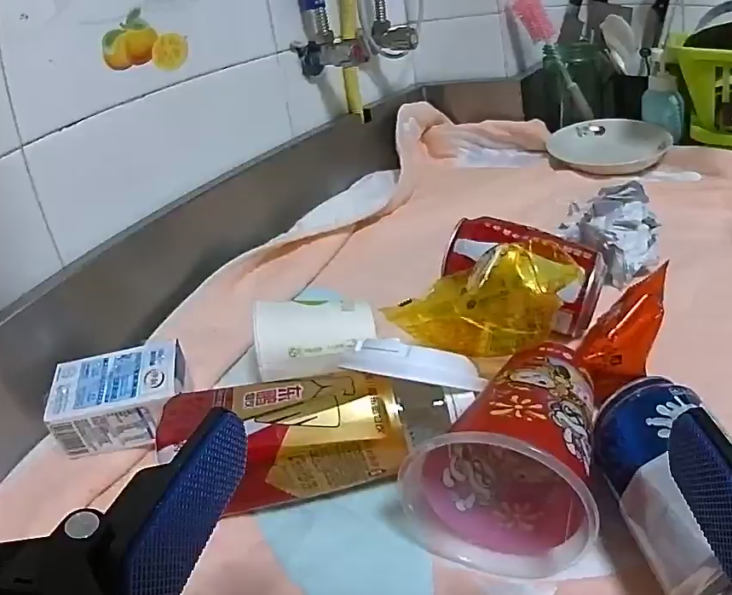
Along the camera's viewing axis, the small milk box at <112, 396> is 326 millimeters out.
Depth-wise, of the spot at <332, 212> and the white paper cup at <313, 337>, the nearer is the white paper cup at <313, 337>.
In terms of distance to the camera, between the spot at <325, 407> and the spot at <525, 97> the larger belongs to the spot at <525, 97>.
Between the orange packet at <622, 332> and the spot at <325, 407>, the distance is 181 millimeters.
